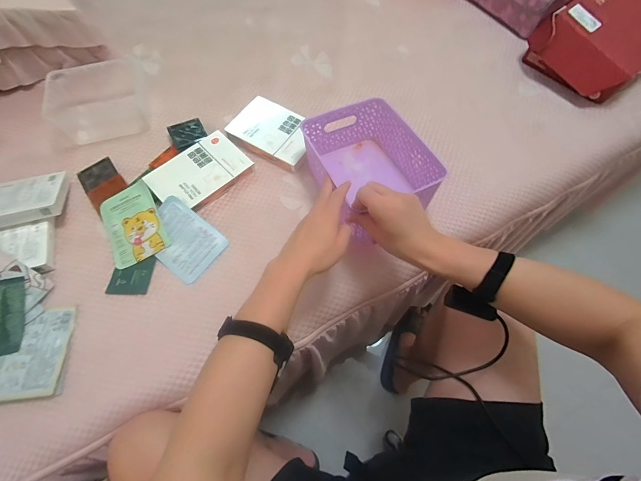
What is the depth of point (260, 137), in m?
0.714
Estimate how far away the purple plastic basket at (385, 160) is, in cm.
63.0
